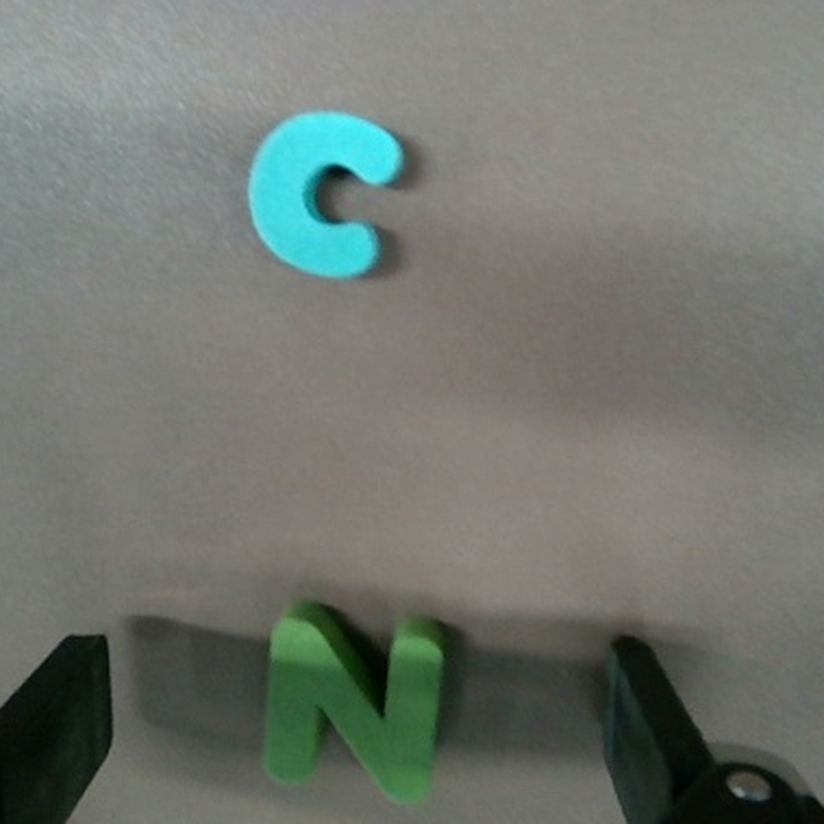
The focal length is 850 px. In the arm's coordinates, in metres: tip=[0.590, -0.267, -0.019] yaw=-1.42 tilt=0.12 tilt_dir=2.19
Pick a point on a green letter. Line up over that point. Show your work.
Green letter: pixel (320, 679)
Where the gripper would land: (358, 682)
Error right in the image: about -0.002 m
Error up in the image: about 0.011 m
Image right, in the arm's axes = (cos(yaw), sin(yaw)) = (cos(-1.42), sin(-1.42)) = (0.150, -0.989)
Image up, in the arm's axes = (-sin(yaw), cos(yaw)) = (0.989, 0.150)
Move = error right * image right + error up * image up = -0.002 * (0.150, -0.989) + 0.011 * (0.989, 0.150) = (0.011, 0.004) m
Target = tip + move = (0.590, -0.267) + (0.011, 0.004) = (0.601, -0.263) m
Distance to move = sqrt(0.011^2 + 0.004^2) = 0.012 m
Lined up before the move (within 0.02 m)? 0.012 < 0.02, so yes
